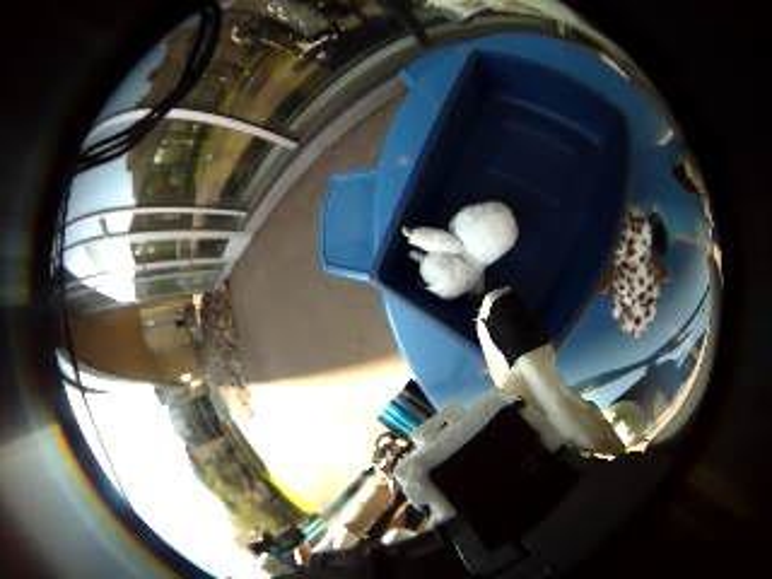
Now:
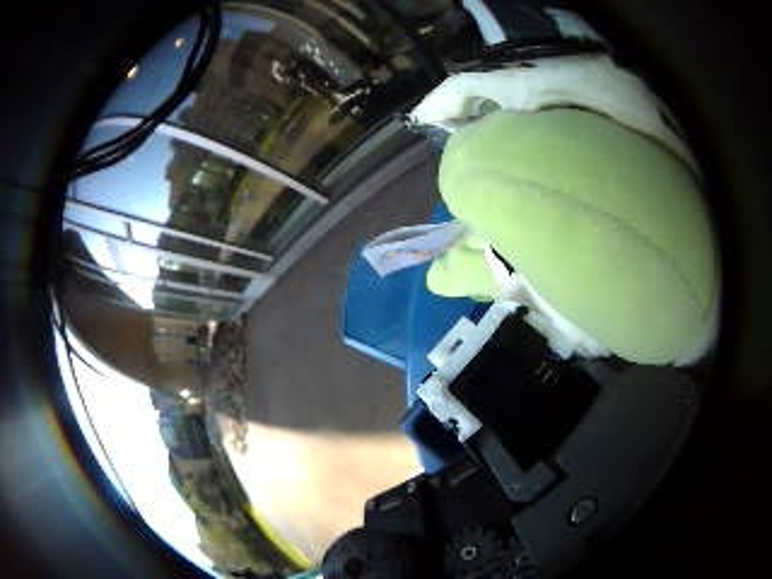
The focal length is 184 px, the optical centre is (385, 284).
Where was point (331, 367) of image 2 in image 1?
[318, 308]
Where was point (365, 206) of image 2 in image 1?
[335, 146]
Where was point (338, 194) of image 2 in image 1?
[307, 137]
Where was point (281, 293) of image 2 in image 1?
[259, 248]
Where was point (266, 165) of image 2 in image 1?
[232, 119]
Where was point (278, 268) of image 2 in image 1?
[254, 223]
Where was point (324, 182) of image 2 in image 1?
[292, 127]
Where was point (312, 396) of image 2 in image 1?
[304, 341]
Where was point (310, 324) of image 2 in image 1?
[292, 271]
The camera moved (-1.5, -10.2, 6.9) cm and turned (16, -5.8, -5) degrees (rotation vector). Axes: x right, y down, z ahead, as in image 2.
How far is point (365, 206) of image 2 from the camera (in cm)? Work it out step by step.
In image 1: (335, 146)
Lens distortion: too large to triangulate
Estimated depth ≈ 152.4 cm
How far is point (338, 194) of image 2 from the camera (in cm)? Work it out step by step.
In image 1: (307, 137)
Lens distortion: too large to triangulate
Estimated depth ≈ 138.6 cm
